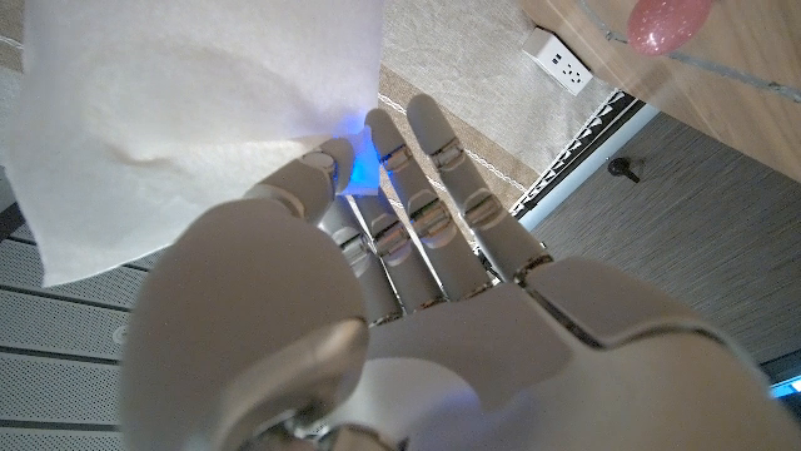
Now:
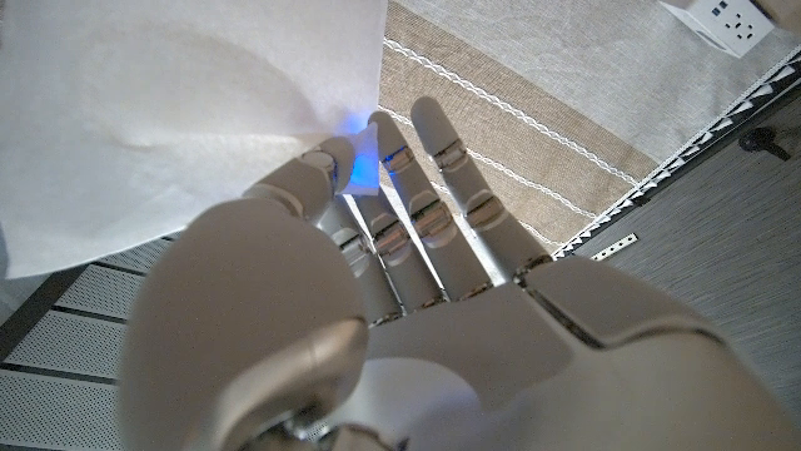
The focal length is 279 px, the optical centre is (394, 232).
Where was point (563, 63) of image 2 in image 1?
[461, 89]
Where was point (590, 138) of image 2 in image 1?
[487, 151]
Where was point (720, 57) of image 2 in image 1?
[567, 94]
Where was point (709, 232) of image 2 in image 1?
[593, 239]
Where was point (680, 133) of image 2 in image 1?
[550, 151]
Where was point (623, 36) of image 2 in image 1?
[502, 73]
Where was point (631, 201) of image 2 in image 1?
[523, 205]
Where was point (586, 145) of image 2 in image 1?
[485, 158]
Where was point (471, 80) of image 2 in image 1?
[389, 96]
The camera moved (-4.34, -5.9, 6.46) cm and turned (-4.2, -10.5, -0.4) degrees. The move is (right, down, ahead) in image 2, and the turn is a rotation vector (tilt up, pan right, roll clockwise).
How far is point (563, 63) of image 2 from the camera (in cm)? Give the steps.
Same point in image 1: (461, 89)
Lens distortion: small, but non-square pixels can throw off triangulation
Depth ≈ 50.9 cm
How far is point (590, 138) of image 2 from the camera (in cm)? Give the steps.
Same point in image 1: (487, 151)
Lens distortion: small
Without the rotation = (487, 151) rotated by (4.2, 10.5, 0.4) degrees = (552, 121)
Shift in x = 552 − 590 = -38 px
Pixels from centre = 552 − 394 = 158 px
Depth = (focal length × move right − pixels from centre × move ahead) ÷ shift = (279 × (-4.34) − 158 × 6.46) ÷ (-38) = (-1210.86 − 1020.68) ÷ (-38) = -2231.54 ÷ (-38) = 58.7 cm
